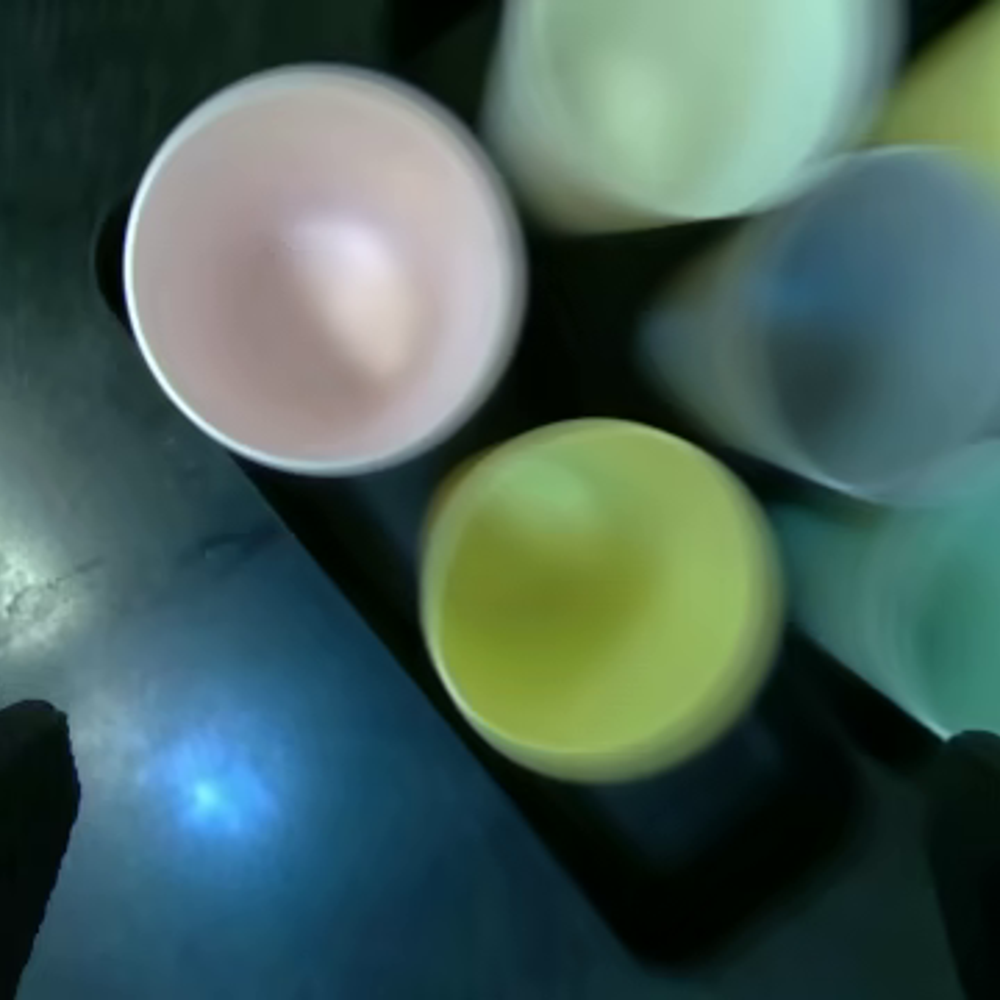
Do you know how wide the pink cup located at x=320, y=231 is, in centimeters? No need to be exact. Approximately 8 centimeters.
